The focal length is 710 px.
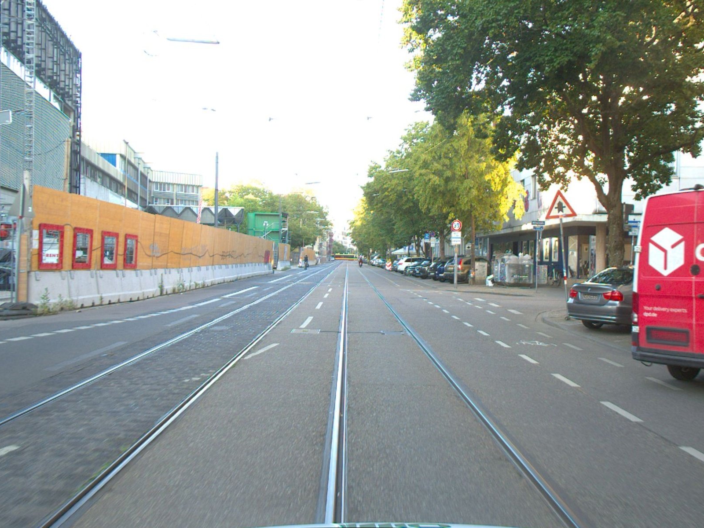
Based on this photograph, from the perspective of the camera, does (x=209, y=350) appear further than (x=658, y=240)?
Yes

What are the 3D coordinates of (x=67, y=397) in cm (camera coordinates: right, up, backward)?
(-297, -132, -743)

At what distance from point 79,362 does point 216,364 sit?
183 cm

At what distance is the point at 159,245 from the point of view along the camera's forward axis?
28.1m

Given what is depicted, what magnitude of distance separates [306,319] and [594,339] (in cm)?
634

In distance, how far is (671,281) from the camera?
30.0 ft

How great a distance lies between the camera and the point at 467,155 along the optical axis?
133ft

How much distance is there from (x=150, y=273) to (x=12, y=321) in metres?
11.4

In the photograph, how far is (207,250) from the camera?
121 ft

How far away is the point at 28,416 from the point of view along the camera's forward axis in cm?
652

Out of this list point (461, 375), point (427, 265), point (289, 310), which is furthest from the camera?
point (427, 265)

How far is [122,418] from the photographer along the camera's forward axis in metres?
6.49

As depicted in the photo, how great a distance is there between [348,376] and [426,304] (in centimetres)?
1411

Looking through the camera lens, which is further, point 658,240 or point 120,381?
point 658,240

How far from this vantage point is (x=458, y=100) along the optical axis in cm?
2076

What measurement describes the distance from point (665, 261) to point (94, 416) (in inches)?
280

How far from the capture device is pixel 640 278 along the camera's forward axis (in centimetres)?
954

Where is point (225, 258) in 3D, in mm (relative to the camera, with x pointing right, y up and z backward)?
(-7595, 298, -42587)

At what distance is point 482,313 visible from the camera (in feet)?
64.5

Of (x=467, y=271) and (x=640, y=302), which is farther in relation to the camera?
(x=467, y=271)

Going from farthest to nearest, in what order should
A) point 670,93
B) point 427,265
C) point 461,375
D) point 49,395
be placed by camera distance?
point 427,265 → point 670,93 → point 461,375 → point 49,395

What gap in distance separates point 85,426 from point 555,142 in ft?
66.2

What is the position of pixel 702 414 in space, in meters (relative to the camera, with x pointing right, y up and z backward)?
(3.66, -1.50, -7.39)
